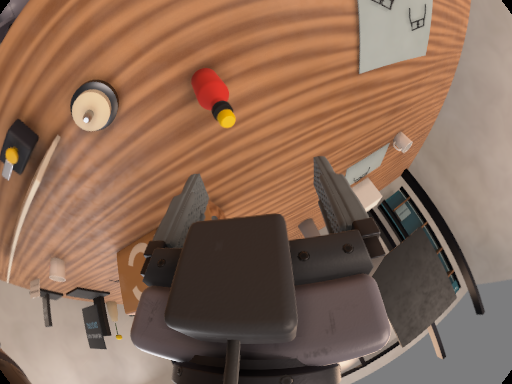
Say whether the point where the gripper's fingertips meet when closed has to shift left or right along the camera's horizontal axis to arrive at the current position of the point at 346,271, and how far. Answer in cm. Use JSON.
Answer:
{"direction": "right", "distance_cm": 3.0}

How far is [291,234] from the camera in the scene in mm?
1378

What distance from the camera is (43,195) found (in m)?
0.28

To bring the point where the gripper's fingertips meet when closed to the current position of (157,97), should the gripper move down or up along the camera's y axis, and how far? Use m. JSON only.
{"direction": "up", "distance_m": 0.171}

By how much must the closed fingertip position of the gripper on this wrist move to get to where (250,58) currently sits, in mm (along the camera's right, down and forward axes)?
(-12, -254, 150)

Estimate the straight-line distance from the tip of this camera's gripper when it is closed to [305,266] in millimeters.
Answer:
104

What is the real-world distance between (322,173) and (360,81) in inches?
21.10

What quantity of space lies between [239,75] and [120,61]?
235mm

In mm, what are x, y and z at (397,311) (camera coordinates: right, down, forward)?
(863, 728, 747)

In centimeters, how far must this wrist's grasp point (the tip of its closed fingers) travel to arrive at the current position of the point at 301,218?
107.2

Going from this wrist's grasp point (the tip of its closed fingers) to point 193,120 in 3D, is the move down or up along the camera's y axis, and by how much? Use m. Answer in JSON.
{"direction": "up", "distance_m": 0.145}

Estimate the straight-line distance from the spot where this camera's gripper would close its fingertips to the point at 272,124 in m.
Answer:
0.36

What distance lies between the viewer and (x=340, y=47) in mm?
336

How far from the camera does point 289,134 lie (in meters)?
0.53

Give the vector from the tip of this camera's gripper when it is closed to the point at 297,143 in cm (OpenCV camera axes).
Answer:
(13.1, -14.4, 41.9)

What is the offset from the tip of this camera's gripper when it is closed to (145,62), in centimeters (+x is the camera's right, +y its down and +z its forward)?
(-19.4, -21.4, 7.4)

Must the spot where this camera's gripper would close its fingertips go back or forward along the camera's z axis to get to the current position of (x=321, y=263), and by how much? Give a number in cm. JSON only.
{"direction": "back", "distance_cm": 9.6}

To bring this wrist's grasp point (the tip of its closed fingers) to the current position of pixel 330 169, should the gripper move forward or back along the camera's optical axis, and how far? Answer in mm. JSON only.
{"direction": "back", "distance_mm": 32}

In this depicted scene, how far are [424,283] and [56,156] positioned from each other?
174.1cm

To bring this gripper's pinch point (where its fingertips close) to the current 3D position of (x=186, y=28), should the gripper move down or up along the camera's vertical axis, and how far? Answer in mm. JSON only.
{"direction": "up", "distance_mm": 263}
